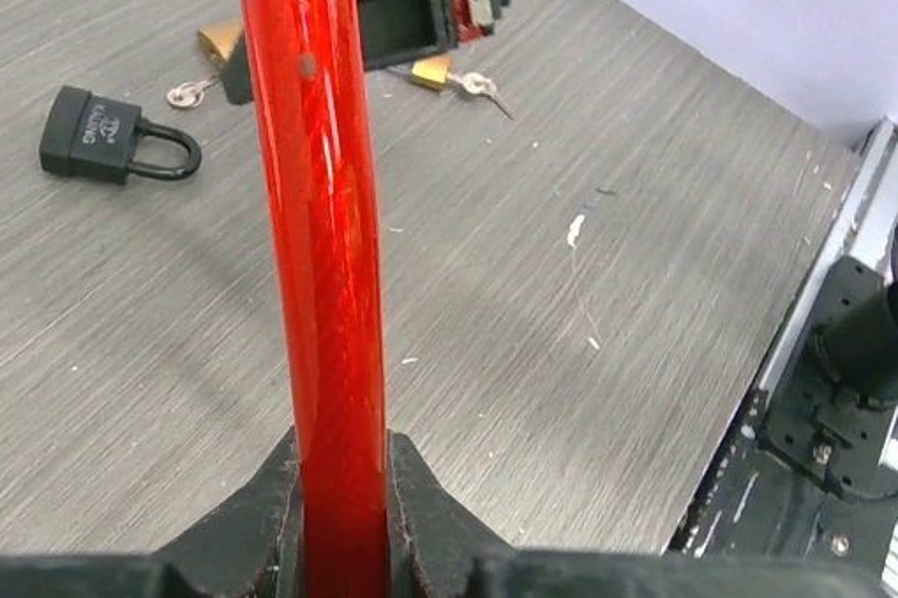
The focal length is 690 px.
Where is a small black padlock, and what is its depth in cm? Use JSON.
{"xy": [92, 133], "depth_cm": 40.2}
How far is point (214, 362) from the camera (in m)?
0.378
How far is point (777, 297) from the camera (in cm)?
49.1
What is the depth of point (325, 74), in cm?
7.4
